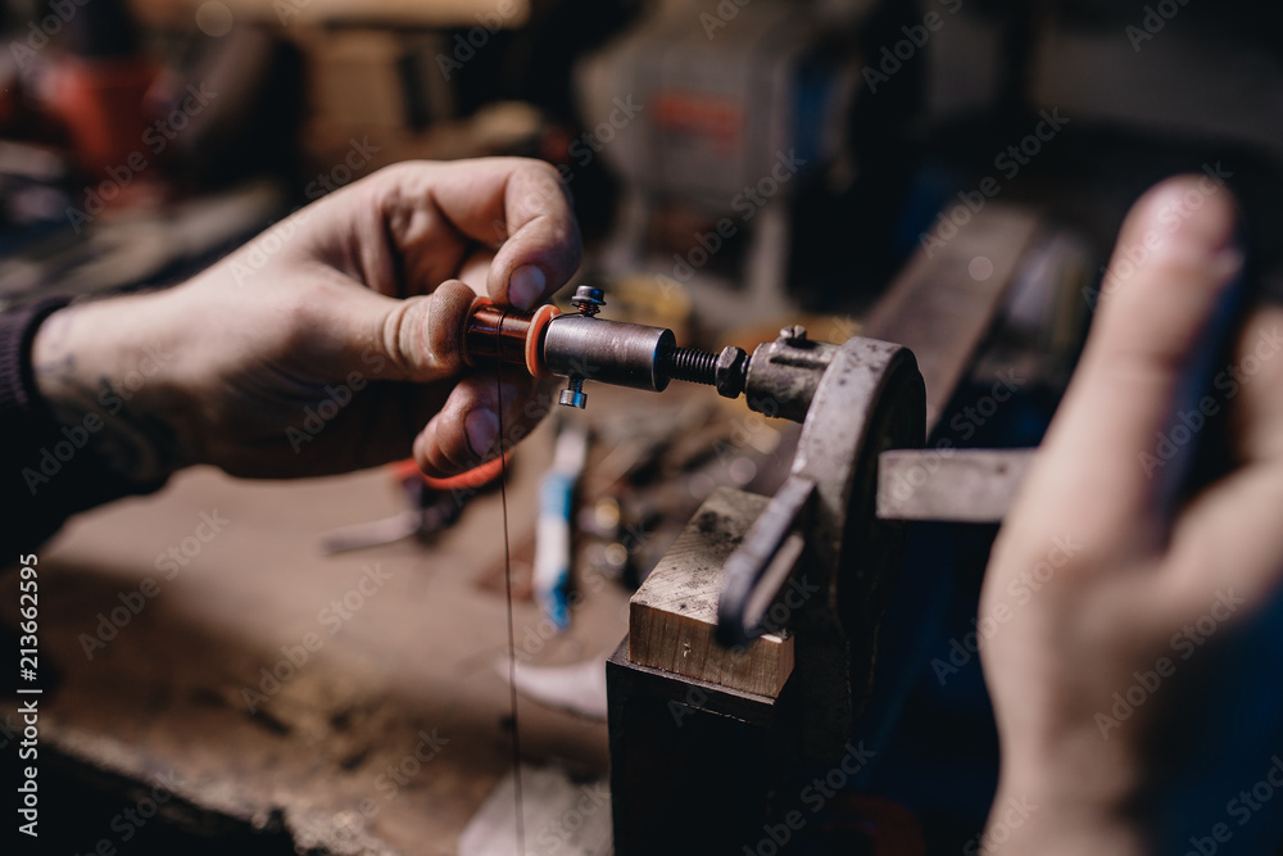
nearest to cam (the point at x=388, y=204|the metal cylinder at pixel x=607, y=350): The metal cylinder at pixel x=607, y=350.
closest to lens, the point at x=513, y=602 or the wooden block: The wooden block.
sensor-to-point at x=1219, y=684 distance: 25.1cm.
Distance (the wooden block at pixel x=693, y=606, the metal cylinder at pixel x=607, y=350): 8.1cm.
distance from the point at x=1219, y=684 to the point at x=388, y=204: 34.4cm.
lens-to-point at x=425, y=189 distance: 46.5cm.
